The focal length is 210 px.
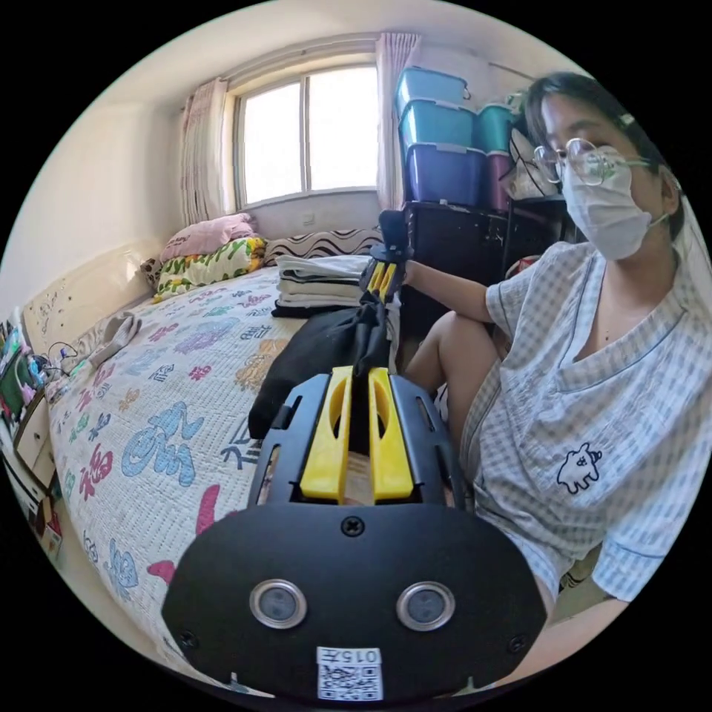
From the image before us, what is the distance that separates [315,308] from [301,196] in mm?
1771

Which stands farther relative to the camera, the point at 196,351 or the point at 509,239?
the point at 509,239

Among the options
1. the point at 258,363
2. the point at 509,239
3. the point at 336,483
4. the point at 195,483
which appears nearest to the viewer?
the point at 336,483

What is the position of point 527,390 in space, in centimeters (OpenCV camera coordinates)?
(32.6, 5.7, 32.3)

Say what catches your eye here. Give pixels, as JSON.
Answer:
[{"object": "black t-shirt", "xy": [315, 356]}, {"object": "quilt", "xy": [156, 415]}]

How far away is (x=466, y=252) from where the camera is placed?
1051 millimetres

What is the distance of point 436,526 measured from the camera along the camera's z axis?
0.143ft

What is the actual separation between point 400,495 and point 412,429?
0.092 ft

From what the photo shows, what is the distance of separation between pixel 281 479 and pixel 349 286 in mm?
543

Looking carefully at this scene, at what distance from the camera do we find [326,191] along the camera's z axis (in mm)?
1511

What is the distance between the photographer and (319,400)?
94 millimetres

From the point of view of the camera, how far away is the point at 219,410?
0.294 metres

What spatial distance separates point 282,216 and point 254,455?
2.171 m

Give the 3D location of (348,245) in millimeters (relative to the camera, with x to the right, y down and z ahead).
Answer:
(-92, -881, 1435)

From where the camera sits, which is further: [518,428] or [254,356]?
[254,356]

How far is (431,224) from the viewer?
3.315 ft

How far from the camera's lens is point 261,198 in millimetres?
1715

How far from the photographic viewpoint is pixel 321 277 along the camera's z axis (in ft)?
1.836
